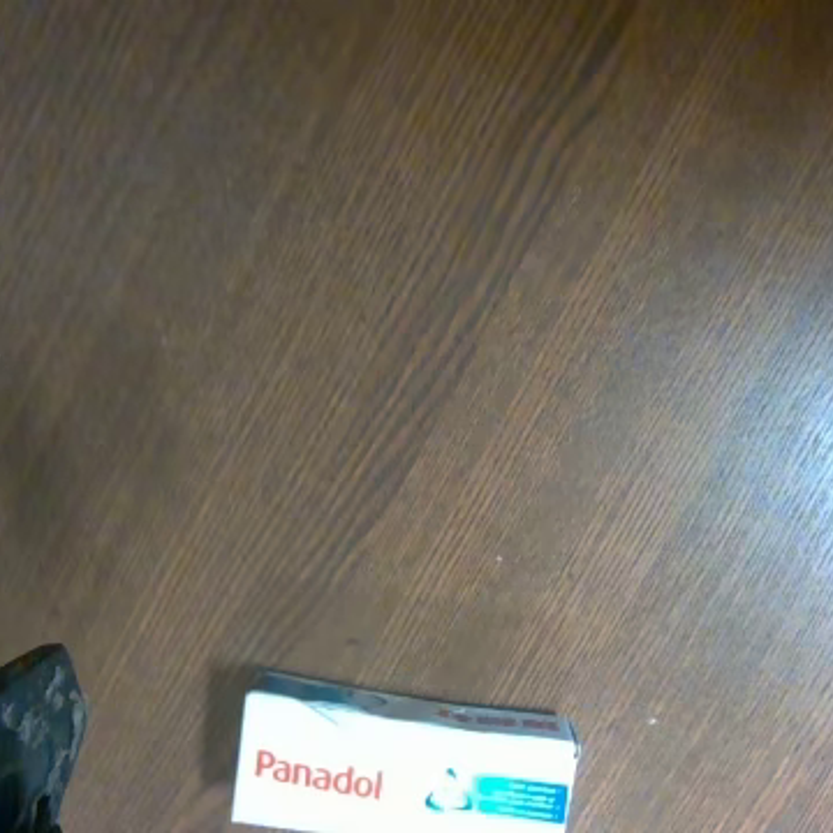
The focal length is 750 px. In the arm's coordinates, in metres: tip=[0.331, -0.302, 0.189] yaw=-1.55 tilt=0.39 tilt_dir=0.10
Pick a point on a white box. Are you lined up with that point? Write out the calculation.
White box: pixel (364, 760)
Spot straight below the gripper: (460, 485)
Error right in the image ≈ -0.033 m
Error up in the image ≈ -0.095 m
Image right, in the arm's axes = (cos(yaw), sin(yaw)) = (cos(-1.55), sin(-1.55)) = (0.021, -1.000)
Image up, in the arm's axes = (-sin(yaw), cos(yaw)) = (1.000, 0.021)
Move = error right × image right + error up × image up = -0.033 × (0.021, -1.000) + (-0.095) × (1.000, 0.021) = (-0.096, 0.031) m
New position = tip + move = (0.331, -0.302) + (-0.096, 0.031) = (0.235, -0.271) m
Distance to move = √((-0.096)² + 0.031²) = 0.101 m
Lined up (within 0.02 m)? 0.101 ≥ 0.02, so no
